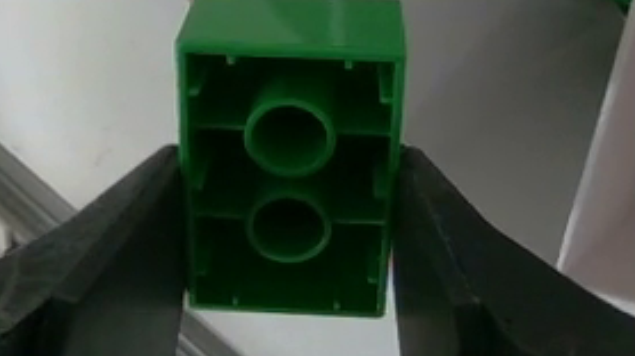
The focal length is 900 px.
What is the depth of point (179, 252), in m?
0.130
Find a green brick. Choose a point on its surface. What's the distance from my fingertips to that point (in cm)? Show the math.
Where the fingertips would meet: pixel (288, 165), depth ~ 14.9 cm
Green brick: pixel (291, 81), depth ~ 12.7 cm
Forward = object depth - fingertip depth = 12.7 - 14.9 = -2.2 cm
Right of the fingertips ~ 0.1 cm
Down from the fingertips ~ -1.5 cm
Total distance = sqrt(forward**2 + right**2 + down**2) = sqrt((-2.2)**2 + 0.1**2 + (-1.5)**2) = 2.7 cm
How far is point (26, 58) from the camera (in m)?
0.585
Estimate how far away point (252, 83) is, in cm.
12.9
